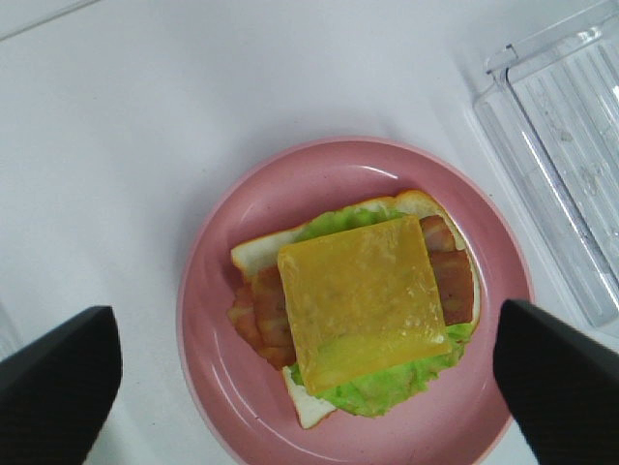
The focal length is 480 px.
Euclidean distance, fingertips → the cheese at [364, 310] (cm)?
15.1
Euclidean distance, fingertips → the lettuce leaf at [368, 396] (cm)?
16.9
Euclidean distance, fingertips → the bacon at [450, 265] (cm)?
17.7
